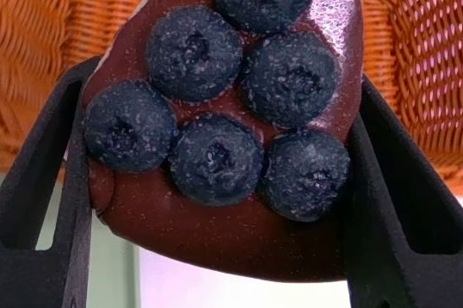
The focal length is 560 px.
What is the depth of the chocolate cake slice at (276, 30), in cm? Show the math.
Real size ≈ 4.4 cm
Opposite edges: (132, 17), (361, 38)
Size in the image = sqrt((361 - 132)^2 + (38 - 17)^2) = 230 px
Distance = focal length * real size / size in the image = 560 * 4.4 / 230 = 10.7 cm
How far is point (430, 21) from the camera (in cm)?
35.9
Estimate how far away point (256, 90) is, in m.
0.103
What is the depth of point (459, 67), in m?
0.332
